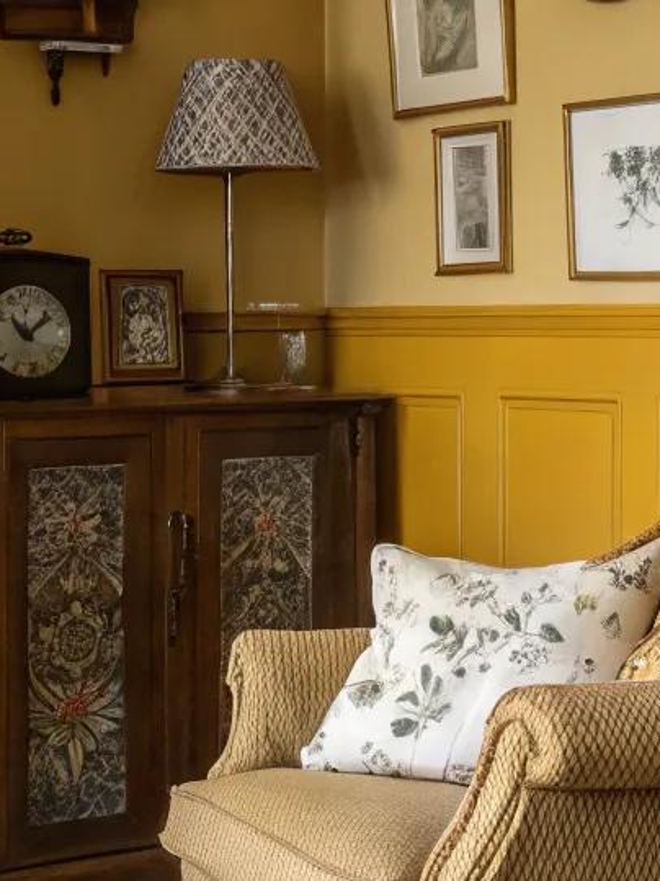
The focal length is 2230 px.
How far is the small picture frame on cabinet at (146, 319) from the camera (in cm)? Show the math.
Edges: (140, 271), (140, 381)
Physical span ≈ 25.0 cm
Span in pixels = 381 - 271 = 110 px
Distance = focal length * physical span / span in pixels = 2230 * 25.0 / 110 = 506.8 cm
